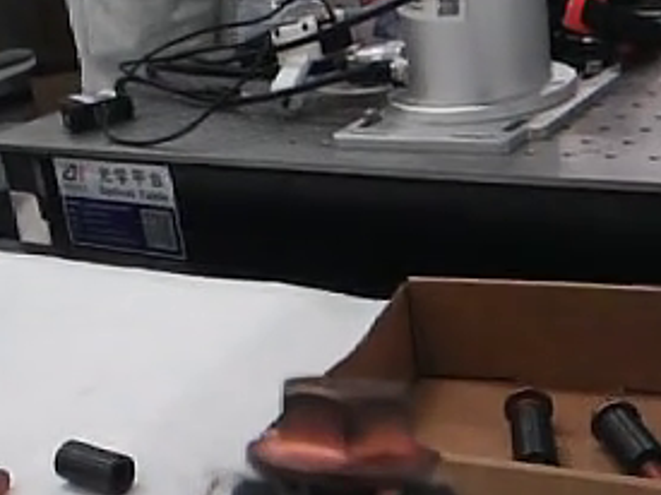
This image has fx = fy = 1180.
<question>What's the distance from my viewpoint to point 176,198 (millimetres)? Roughly is fine.</question>
<answer>801 mm</answer>
<question>From point 164,10, how far is point 573,320 (millimetres)? Roughly is fine.</question>
<answer>815 mm</answer>
<question>What's farther from the viewpoint: point 164,10 or point 51,267?</question>
<answer>point 164,10</answer>
